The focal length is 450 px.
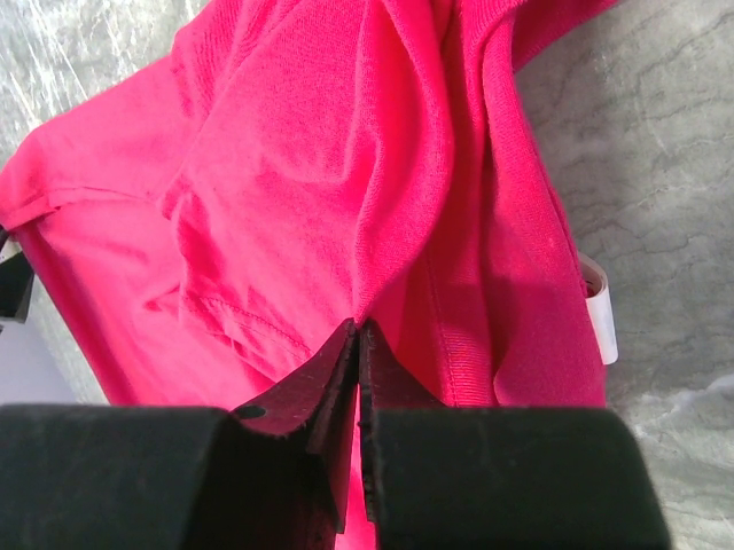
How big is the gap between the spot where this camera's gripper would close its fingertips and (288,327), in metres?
0.071

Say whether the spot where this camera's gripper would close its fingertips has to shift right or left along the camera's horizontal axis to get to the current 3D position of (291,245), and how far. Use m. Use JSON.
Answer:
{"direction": "left", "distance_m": 0.028}

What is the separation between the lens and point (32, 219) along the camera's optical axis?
398 millimetres

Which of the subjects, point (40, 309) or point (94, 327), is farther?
point (40, 309)

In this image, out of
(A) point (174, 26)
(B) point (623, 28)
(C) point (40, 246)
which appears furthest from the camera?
(C) point (40, 246)

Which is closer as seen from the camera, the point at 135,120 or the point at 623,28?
the point at 623,28

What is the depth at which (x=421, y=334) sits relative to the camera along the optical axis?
149 mm

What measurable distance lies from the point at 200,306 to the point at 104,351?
29.3cm

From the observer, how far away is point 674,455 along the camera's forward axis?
122mm

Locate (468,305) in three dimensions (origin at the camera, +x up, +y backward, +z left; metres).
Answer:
(-0.010, -0.137, -0.028)

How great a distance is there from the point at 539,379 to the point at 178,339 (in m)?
0.260

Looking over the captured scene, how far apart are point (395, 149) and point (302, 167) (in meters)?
0.040

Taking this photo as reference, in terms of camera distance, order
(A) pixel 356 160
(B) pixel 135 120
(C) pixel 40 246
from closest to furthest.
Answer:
(A) pixel 356 160
(B) pixel 135 120
(C) pixel 40 246

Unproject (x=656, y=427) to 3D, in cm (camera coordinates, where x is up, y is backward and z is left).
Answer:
(-4.3, -12.2, -7.7)

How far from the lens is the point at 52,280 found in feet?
1.425

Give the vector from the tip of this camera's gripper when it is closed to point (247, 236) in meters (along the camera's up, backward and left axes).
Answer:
(0.034, -0.047, 0.051)

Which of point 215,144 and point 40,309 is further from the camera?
point 40,309

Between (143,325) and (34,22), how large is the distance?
0.687ft

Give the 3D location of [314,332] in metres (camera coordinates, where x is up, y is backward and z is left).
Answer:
(-0.026, -0.198, 0.027)

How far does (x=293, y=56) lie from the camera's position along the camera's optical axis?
5.42 inches

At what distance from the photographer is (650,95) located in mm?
95

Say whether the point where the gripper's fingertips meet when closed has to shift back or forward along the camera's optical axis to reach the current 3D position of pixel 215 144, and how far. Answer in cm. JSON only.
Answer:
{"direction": "forward", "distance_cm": 2.9}

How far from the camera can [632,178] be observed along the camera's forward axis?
103 mm

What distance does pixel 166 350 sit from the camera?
33.7cm

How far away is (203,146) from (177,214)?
5.0 centimetres

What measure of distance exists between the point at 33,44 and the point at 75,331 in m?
0.277

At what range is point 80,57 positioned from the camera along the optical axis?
0.255m
